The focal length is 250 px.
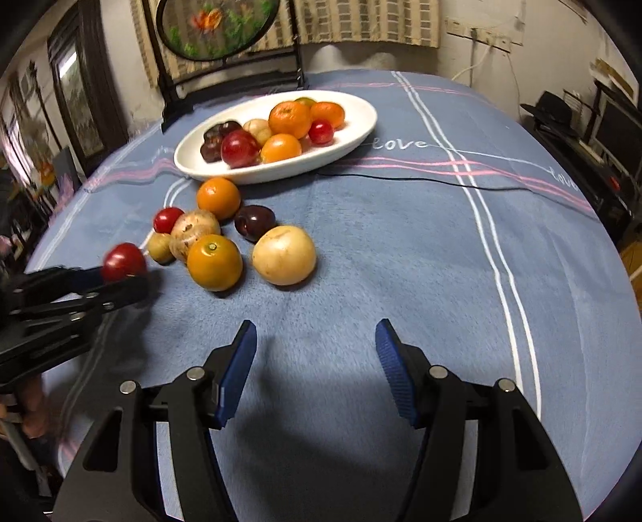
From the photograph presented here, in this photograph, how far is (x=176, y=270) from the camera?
0.179 meters

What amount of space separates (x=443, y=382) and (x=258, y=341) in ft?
0.337

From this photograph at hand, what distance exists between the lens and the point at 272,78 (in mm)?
436

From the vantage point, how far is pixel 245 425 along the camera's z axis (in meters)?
0.106

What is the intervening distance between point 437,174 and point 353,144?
86mm

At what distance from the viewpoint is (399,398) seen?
0.077m

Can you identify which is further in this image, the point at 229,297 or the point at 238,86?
the point at 238,86

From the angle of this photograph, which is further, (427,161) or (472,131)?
(472,131)

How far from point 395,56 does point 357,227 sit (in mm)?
1109

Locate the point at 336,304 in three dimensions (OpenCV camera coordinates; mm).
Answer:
(11, 25, 145)

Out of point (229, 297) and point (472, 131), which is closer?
point (229, 297)

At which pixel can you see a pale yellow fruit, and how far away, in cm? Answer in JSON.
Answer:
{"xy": [285, 255], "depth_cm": 13.7}

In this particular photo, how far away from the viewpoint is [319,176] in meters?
0.224

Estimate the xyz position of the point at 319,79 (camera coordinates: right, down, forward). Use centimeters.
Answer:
(0.4, -45.6, 49.5)

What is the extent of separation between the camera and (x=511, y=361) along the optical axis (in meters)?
0.103

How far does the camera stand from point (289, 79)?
1.432 ft

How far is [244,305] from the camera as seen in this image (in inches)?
6.00

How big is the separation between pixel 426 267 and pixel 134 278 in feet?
0.652
